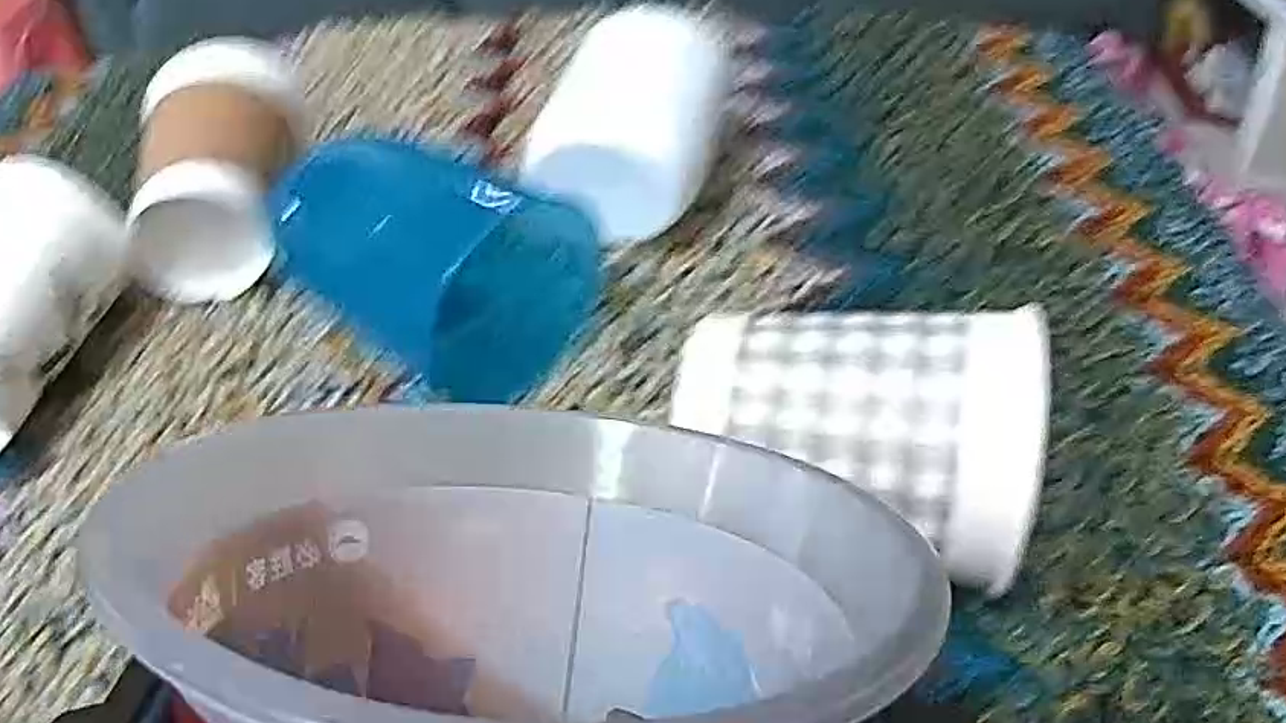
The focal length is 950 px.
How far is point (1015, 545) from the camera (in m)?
0.179
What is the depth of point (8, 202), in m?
0.290
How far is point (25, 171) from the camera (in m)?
0.294
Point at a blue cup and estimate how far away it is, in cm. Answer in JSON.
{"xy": [470, 275], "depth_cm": 25.0}
